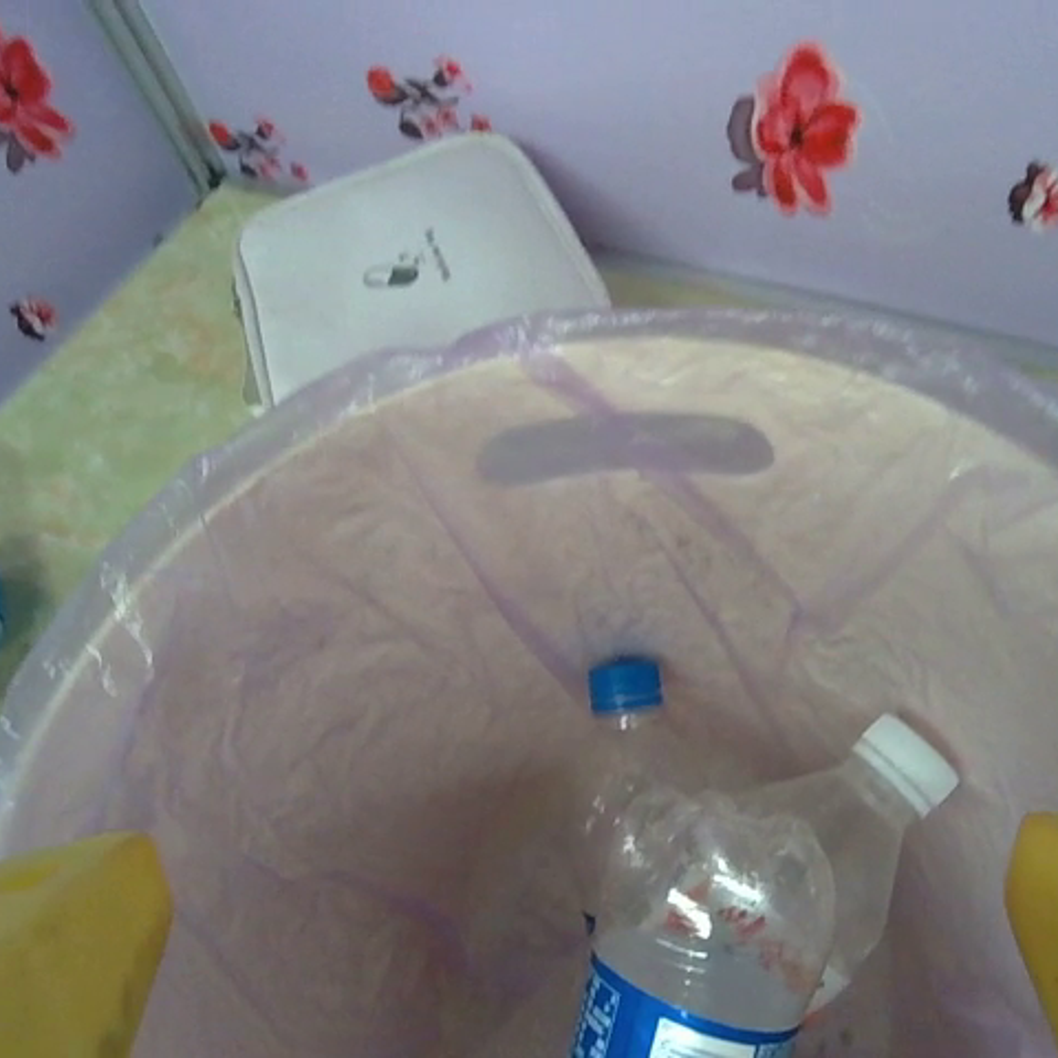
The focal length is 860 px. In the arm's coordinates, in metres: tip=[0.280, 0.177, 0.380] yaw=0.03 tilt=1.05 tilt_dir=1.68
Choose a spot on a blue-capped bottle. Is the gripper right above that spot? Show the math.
Blue-capped bottle: pixel (624, 688)
Going straight down, the gripper lands at: (673, 1009)
Gap right in the image ~ -0.015 m
Gap up in the image ~ 0.126 m
Image right, in the arm's axes = (cos(yaw), sin(yaw)) = (cos(0.03), sin(0.03)) = (1.000, 0.030)
Image up, in the arm's axes = (-sin(yaw), cos(yaw)) = (-0.030, 1.000)
Move = gap right * image right + gap up * image up = -0.015 * (1.000, 0.030) + 0.126 * (-0.030, 1.000) = (-0.019, 0.126) m
Target = tip + move = (0.280, 0.177) + (-0.019, 0.126) = (0.261, 0.303) m
Distance to move = sqrt((-0.019)**2 + 0.126**2) = 0.127 m
Lined up (within 0.02 m)? 0.127 >= 0.02, so no
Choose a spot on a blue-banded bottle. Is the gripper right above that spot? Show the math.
Blue-banded bottle: pixel (706, 937)
Going straight down, the gripper lands at: (673, 1009)
Gap right in the image ~ 0.010 m
Gap up in the image ~ 0.018 m
Image right, in the arm's axes = (cos(yaw), sin(yaw)) = (cos(0.03), sin(0.03)) = (1.000, 0.030)
Image up, in the arm's axes = (-sin(yaw), cos(yaw)) = (-0.030, 1.000)
Move = gap right * image right + gap up * image up = 0.010 * (1.000, 0.030) + 0.018 * (-0.030, 1.000) = (0.009, 0.018) m
Target = tip + move = (0.280, 0.177) + (0.009, 0.018) = (0.289, 0.195) m
Distance to move = sqrt(0.009**2 + 0.018**2) = 0.02012 m
Lined up (within 0.02 m)? 0.02012 >= 0.02, so no
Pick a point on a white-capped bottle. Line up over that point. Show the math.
White-capped bottle: pixel (893, 783)
Going straight down, the gripper lands at: (673, 1009)
Gap right in the image ~ 0.075 m
Gap up in the image ~ 0.070 m
Image right, in the arm's axes = (cos(yaw), sin(yaw)) = (cos(0.03), sin(0.03)) = (1.000, 0.030)
Image up, in the arm's axes = (-sin(yaw), cos(yaw)) = (-0.030, 1.000)
Move = gap right * image right + gap up * image up = 0.075 * (1.000, 0.030) + 0.070 * (-0.030, 1.000) = (0.073, 0.072) m
Target = tip + move = (0.280, 0.177) + (0.073, 0.072) = (0.353, 0.249) m
Distance to move = sqrt(0.073**2 + 0.072**2) = 0.103 m
Already lined up (within 0.02 m)? 0.103 >= 0.02, so no
